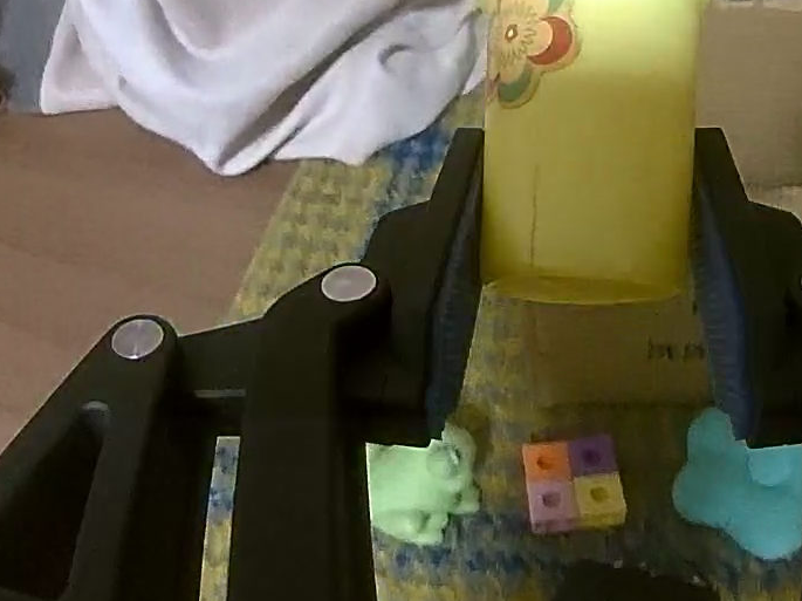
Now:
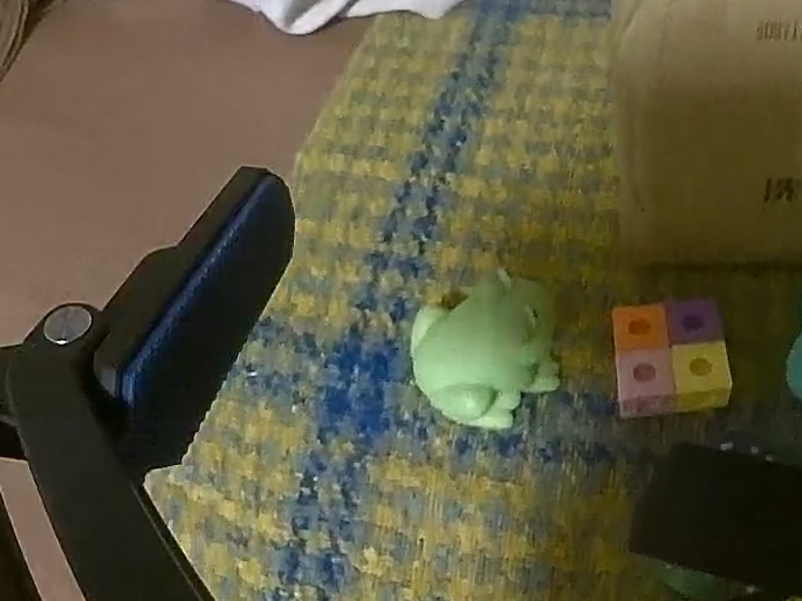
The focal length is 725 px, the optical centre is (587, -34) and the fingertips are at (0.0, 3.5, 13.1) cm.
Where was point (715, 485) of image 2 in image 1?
[612, 595]
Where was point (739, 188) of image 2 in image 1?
[626, 347]
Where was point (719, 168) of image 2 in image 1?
[608, 331]
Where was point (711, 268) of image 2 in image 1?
[607, 406]
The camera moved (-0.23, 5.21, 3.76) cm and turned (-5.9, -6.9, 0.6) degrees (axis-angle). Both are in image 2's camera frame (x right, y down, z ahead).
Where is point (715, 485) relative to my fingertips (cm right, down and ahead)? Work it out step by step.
Same point in image 1: (612, 595)
Lens distortion: too large to triangulate
Depth ≈ 15.4 cm
Right of the camera ≈ 3.4 cm
Down from the camera ≈ 13.8 cm
From the fingertips = (right, down, depth) − fingertips = (3.4, 13.8, 15.4) − (0.0, 3.5, 13.1) = (3.4, 10.3, 2.3) cm
Is that point where the fingertips would close? no
